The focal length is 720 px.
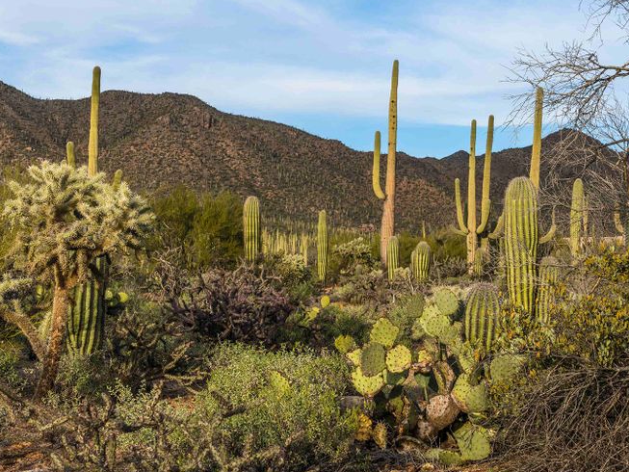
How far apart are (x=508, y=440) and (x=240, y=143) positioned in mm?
47647

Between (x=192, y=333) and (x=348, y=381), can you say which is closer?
(x=348, y=381)

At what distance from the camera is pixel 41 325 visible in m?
6.82

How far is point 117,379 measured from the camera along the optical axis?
645cm

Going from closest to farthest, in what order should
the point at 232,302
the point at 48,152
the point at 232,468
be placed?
the point at 232,468 < the point at 232,302 < the point at 48,152

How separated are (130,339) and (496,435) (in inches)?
159

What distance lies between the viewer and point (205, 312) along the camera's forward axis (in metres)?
8.05

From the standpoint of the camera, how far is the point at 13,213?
556 cm

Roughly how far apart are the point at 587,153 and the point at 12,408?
6.69m

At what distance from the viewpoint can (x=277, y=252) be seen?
70.3ft

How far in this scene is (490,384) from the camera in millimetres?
5112

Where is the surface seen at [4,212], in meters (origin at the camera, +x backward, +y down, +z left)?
(-5.63, -0.18, 2.38)

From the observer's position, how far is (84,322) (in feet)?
23.4

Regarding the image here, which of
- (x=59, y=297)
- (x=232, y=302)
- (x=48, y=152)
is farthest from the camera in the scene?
(x=48, y=152)

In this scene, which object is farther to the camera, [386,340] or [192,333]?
[192,333]

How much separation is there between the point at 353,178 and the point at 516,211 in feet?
142

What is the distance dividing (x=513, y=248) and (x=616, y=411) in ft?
11.2

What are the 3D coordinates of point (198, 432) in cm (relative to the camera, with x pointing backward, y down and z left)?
(-449, 122, 72)

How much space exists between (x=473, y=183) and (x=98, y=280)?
17.9 m

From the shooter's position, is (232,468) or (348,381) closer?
(232,468)

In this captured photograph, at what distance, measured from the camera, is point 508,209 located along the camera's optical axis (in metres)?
8.07

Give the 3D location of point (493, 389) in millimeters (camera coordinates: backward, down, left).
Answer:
(-5057, 1095, -1277)

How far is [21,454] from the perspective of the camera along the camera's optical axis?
5087 mm
